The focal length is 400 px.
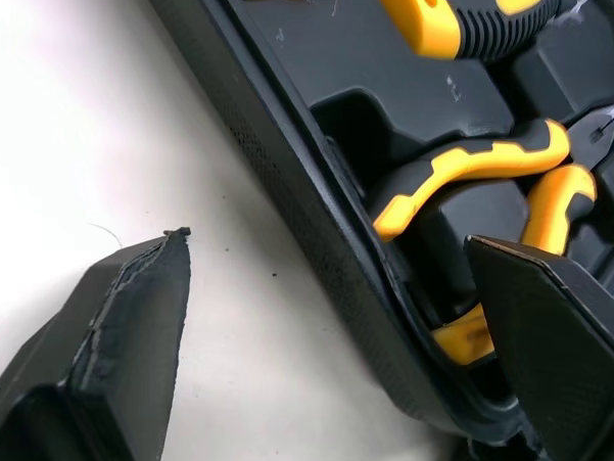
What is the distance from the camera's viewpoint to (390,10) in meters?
0.121

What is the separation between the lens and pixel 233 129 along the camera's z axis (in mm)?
110

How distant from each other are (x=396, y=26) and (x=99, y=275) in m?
0.106

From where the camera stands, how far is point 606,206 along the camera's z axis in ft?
0.451

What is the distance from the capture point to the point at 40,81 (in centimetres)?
9.7

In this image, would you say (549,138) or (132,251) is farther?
(549,138)

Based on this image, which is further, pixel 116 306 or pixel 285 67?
pixel 285 67

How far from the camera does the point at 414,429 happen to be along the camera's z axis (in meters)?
0.116

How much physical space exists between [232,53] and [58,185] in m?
0.051

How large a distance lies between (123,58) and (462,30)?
0.102 meters

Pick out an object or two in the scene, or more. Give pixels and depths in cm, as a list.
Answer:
- pliers (467, 168): 11.2 cm

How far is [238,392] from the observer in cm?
9.7

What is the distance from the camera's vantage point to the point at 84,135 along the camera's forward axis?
0.098m

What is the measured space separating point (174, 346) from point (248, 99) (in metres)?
0.058

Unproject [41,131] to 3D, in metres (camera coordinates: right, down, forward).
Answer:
(-0.063, -0.024, 0.094)

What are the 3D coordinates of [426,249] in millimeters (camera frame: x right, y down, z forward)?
(33, 5, 111)

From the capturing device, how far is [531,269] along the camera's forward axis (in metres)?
0.072

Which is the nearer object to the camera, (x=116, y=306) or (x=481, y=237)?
(x=116, y=306)
